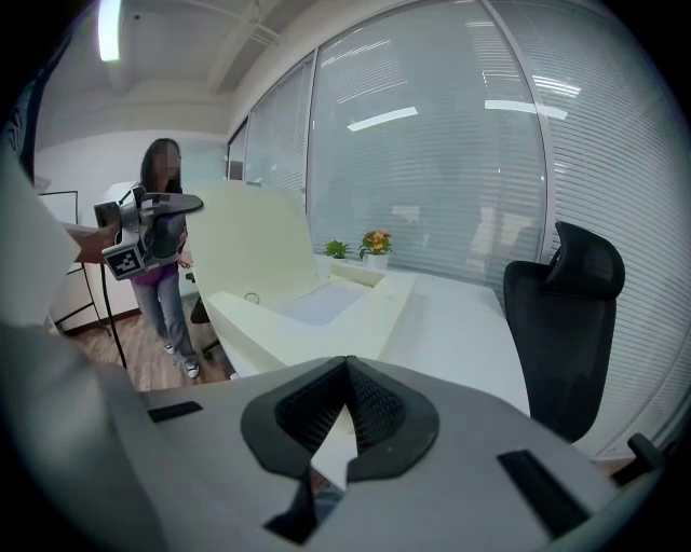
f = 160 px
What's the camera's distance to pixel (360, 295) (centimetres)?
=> 35.0 centimetres from the camera.
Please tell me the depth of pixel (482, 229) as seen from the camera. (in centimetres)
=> Around 43.8 centimetres.
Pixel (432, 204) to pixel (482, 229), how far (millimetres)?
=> Close to 191 millimetres.
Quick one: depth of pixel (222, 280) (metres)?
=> It's about 0.236 metres away.
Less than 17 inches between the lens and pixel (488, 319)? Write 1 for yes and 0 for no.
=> 1
